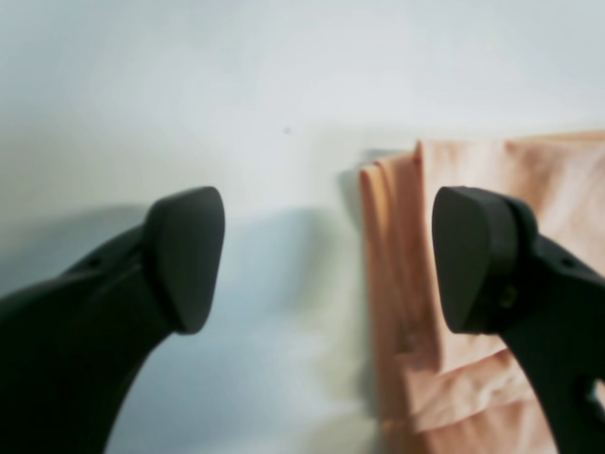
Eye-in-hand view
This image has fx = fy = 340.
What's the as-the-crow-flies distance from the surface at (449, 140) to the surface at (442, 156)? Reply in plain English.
~1.5 cm
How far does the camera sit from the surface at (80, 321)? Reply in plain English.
Roughly 6.2 cm from the viewpoint.
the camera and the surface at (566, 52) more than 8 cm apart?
Yes
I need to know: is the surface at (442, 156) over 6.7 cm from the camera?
Yes
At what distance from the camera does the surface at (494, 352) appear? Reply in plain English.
13.3 cm or so.
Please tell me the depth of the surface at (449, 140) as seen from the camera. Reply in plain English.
Estimated at 14.7 cm.
